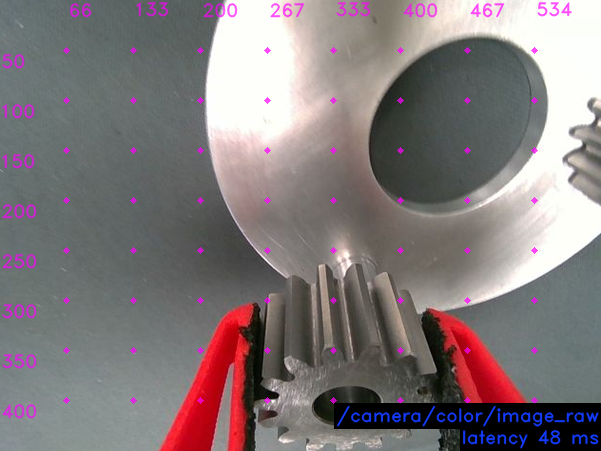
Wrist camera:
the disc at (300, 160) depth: 0.104 meters
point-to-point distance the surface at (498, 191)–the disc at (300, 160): 0.064 meters
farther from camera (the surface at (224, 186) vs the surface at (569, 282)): The surface at (569, 282)
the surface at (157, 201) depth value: 0.114 meters
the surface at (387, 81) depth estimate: 0.095 meters
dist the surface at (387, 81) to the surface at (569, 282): 0.115 meters
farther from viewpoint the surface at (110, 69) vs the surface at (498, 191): The surface at (498, 191)
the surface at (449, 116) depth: 0.106 meters
